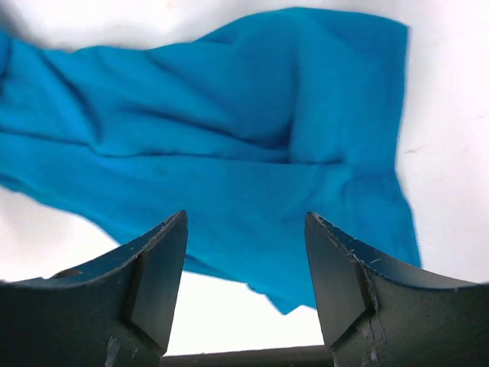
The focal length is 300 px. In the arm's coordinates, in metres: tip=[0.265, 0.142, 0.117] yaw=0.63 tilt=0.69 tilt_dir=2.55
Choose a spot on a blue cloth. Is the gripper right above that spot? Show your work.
Blue cloth: at (255, 125)
Spot straight below the gripper: (270, 189)
Gap right in the image: about -0.015 m
Gap up in the image: about 0.042 m
Image right, in the arm's axes = (cos(yaw), sin(yaw)) = (cos(0.63), sin(0.63)) = (0.808, 0.589)
Image up, in the arm's axes = (-sin(yaw), cos(yaw)) = (-0.589, 0.808)
Move = gap right * image right + gap up * image up = -0.015 * (0.808, 0.589) + 0.042 * (-0.589, 0.808) = (-0.037, 0.025) m
Goal = tip + move = (0.265, 0.142) + (-0.037, 0.025) = (0.228, 0.167) m
Distance to move = sqrt((-0.037)^2 + 0.025^2) = 0.045 m
Lined up (within 0.02 m)? 0.045 >= 0.02, so no
